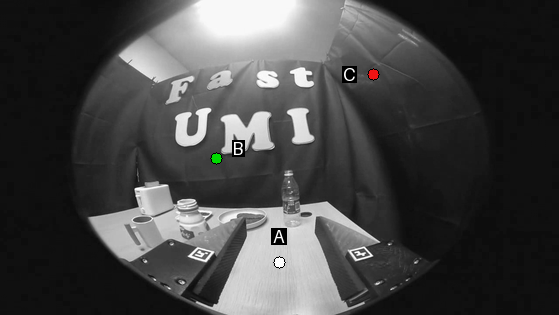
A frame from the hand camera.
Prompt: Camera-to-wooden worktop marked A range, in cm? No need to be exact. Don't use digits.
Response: twenty-six centimetres

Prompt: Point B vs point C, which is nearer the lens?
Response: point C

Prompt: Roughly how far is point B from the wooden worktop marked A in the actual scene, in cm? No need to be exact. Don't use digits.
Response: eighty-eight centimetres

